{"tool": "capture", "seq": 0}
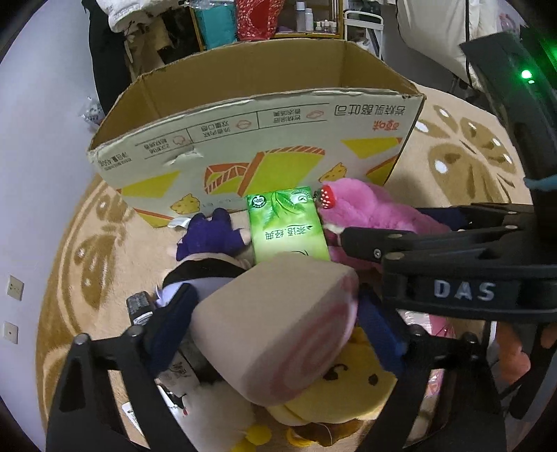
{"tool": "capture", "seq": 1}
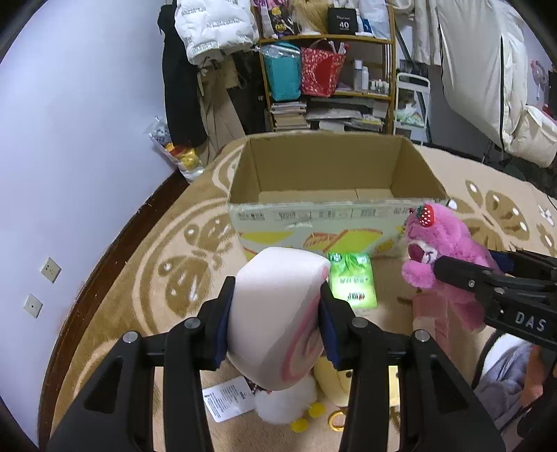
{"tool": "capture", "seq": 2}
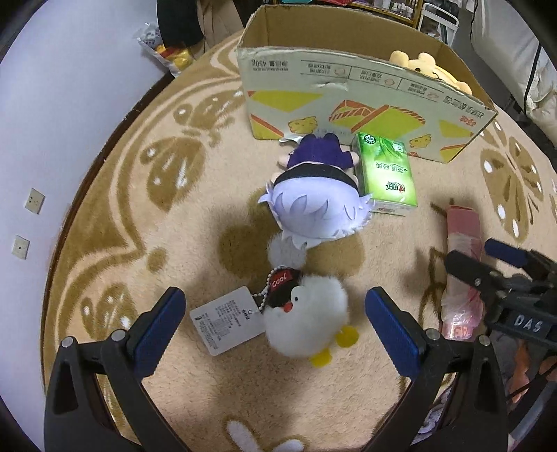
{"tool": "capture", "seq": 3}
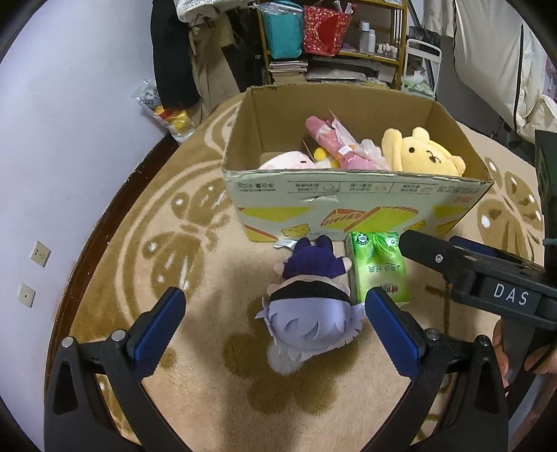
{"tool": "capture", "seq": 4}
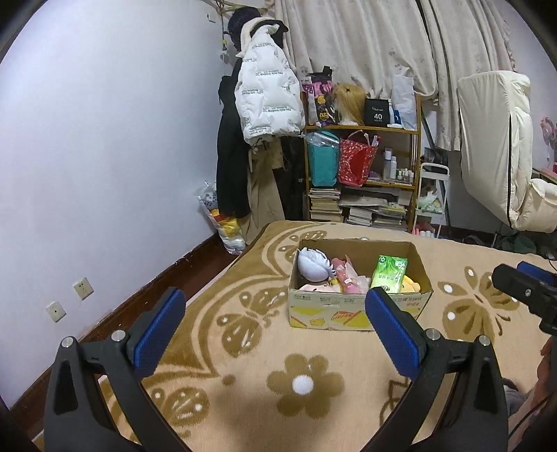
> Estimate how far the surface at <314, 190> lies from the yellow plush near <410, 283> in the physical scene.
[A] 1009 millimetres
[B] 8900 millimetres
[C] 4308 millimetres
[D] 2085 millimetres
[A] 1009 millimetres
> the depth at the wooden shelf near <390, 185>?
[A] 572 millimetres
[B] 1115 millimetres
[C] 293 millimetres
[B] 1115 millimetres
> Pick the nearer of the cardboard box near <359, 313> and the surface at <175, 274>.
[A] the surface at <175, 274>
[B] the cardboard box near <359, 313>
[B] the cardboard box near <359, 313>
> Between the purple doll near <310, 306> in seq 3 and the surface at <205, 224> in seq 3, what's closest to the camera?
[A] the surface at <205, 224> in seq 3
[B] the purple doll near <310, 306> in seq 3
[B] the purple doll near <310, 306> in seq 3
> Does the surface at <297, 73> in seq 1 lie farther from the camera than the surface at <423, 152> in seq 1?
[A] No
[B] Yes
[B] Yes
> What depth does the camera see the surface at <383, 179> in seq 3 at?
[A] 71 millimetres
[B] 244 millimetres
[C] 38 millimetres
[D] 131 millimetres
[D] 131 millimetres
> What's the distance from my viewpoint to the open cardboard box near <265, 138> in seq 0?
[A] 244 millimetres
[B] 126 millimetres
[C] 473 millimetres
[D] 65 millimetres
[B] 126 millimetres
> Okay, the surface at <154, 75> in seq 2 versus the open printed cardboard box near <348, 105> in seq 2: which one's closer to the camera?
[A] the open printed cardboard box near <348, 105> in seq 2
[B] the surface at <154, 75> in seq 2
[A] the open printed cardboard box near <348, 105> in seq 2
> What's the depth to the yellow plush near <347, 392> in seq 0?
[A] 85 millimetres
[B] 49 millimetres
[A] 85 millimetres
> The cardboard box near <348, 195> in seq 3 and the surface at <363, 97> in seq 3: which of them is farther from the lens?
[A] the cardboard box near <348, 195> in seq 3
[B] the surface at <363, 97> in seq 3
[B] the surface at <363, 97> in seq 3
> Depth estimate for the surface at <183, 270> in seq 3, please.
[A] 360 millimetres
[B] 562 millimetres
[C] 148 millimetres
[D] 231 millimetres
[D] 231 millimetres
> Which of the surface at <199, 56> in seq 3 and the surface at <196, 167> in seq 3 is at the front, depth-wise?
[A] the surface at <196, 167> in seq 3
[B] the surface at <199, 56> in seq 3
[A] the surface at <196, 167> in seq 3
